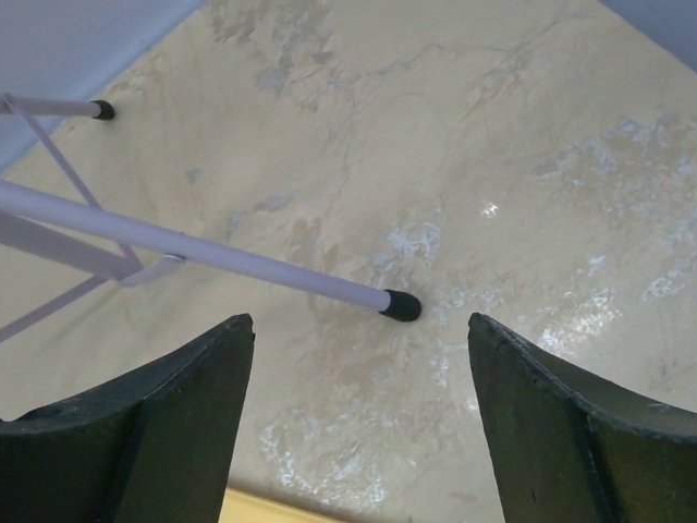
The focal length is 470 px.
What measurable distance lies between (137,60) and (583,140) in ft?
1.469

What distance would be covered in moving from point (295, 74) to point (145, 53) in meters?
0.195

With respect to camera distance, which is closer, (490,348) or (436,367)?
(490,348)

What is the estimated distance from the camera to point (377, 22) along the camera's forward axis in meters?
0.408

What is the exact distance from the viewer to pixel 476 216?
326 millimetres

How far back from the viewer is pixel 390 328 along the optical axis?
0.323 metres

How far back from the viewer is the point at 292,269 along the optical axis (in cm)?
26.9

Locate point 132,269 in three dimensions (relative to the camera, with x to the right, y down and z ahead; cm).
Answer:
(-16.3, 0.6, 36.0)

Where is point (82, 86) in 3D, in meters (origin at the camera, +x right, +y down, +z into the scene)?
(-0.294, -0.193, 0.529)

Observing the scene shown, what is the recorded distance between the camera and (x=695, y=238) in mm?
274

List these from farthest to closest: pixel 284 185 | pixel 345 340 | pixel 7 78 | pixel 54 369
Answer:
pixel 7 78
pixel 54 369
pixel 284 185
pixel 345 340

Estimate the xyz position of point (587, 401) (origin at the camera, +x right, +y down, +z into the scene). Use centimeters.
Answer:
(4.1, 2.4, 7.9)

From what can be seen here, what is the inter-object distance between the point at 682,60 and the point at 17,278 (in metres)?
0.597

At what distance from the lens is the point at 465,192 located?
1.094ft

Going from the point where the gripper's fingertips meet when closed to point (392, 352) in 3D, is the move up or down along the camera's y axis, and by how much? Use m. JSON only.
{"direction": "down", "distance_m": 0.033}

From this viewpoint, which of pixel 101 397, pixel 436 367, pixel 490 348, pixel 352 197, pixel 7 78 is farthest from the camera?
pixel 7 78

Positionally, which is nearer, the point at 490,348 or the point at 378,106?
the point at 490,348

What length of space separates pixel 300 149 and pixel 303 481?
0.830 feet

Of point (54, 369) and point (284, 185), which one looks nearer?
point (284, 185)

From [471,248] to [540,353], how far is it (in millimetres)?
218

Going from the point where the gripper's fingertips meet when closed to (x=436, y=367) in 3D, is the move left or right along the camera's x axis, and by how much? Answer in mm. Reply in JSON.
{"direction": "right", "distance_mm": 55}

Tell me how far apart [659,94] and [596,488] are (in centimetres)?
32.8

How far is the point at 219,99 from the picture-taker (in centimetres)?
44.7

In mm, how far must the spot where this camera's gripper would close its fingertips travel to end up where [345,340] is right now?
186

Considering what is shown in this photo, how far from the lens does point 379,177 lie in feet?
1.186

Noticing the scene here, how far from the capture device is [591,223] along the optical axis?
297mm

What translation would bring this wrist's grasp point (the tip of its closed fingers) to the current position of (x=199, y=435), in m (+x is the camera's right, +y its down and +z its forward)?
(-0.035, 0.010, -0.045)
